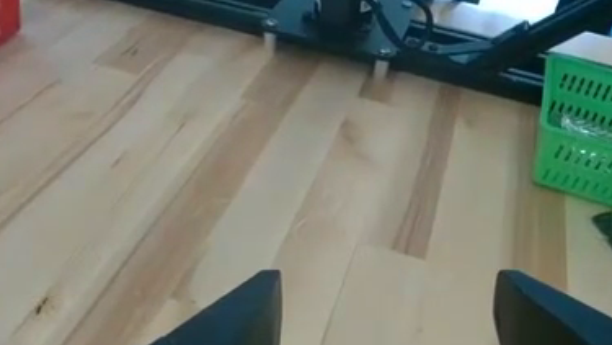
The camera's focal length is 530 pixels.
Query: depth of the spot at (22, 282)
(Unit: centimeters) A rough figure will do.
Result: around 30 cm
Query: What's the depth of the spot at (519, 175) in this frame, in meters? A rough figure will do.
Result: around 0.40 m
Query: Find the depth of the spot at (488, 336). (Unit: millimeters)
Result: around 288 mm
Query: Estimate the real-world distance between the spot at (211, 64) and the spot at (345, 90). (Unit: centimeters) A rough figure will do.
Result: around 12 cm
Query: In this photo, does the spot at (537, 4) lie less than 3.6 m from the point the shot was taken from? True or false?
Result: true
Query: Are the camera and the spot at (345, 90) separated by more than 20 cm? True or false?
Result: true
